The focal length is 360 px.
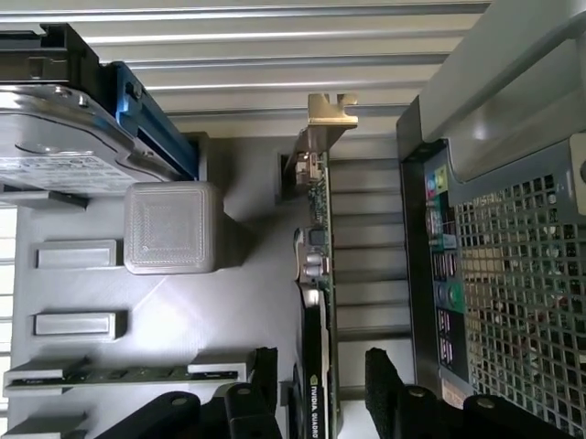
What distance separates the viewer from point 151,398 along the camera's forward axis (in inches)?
9.35

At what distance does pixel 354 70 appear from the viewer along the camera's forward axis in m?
0.269

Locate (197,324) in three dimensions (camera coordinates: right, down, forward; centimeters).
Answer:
(-6.4, 6.8, 24.3)

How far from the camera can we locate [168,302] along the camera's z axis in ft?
0.801

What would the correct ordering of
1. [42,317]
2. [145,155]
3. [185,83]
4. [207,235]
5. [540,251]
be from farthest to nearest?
[185,83]
[42,317]
[145,155]
[540,251]
[207,235]

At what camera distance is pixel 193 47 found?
0.887 ft

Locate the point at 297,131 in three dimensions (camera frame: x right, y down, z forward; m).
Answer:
(0.004, -0.067, 0.263)

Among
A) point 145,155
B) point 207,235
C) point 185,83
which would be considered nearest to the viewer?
point 207,235

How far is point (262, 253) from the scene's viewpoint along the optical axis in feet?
0.819

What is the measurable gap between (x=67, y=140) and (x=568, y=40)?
0.173 meters

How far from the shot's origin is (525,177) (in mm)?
139

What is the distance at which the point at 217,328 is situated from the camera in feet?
0.799

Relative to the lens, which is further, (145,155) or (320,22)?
(320,22)

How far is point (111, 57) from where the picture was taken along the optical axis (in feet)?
0.882

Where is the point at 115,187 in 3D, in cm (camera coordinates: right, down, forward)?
(-10.5, -2.1, 21.4)

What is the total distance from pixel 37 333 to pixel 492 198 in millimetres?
279

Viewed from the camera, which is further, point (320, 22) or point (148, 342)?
point (320, 22)

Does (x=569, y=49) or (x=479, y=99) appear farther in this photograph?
(x=479, y=99)

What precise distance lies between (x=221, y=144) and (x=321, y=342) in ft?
0.517

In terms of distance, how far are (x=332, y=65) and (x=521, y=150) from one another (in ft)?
0.549

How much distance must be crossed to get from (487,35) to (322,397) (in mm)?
168

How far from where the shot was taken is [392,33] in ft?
0.892

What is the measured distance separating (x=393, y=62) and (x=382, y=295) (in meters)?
0.173
